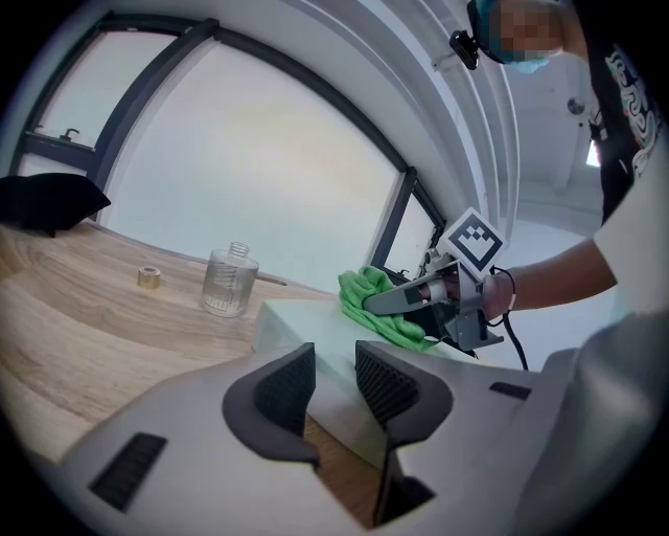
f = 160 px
Q: Please tell me the depth of the surface at 215,240 as seen from the camera.
A: 61.7 cm
Q: Let me check the distance from the surface at 215,240 to the surface at 333,344.
A: 75.7 cm
Q: Does the surface at 246,344 sit beyond the 30 cm mark from the camera?
A: No
Q: Which is nearer to us in this shot, the surface at 326,393 or the surface at 372,311?
A: The surface at 326,393
Q: When you look at this picture and think about how far things are from the camera, which would you say is nearer, the surface at 303,369 or the surface at 333,344?
A: The surface at 303,369
